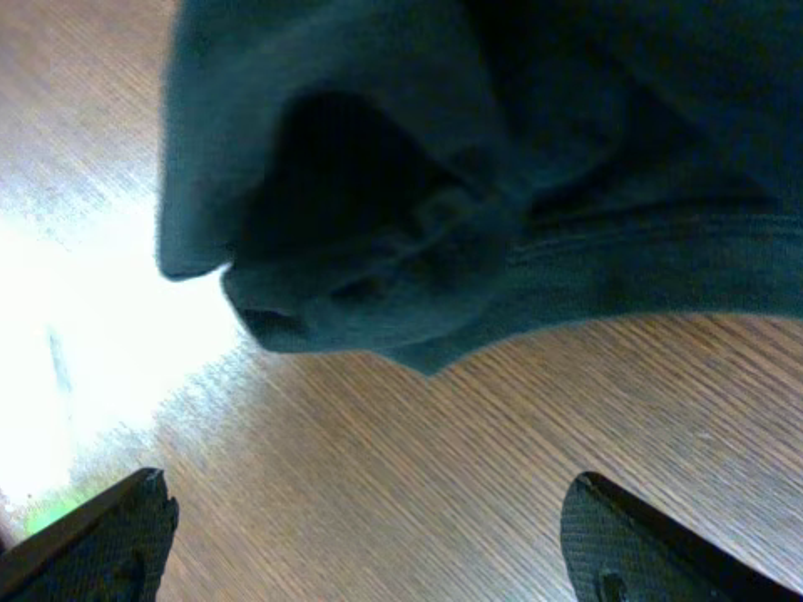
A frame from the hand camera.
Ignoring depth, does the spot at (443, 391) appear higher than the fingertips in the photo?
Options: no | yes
yes

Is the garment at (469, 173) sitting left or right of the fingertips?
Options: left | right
right

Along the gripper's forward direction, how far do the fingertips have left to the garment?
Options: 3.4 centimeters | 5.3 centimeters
3.4 centimeters

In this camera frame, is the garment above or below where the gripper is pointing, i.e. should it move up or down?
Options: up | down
up

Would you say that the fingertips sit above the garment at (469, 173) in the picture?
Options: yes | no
no

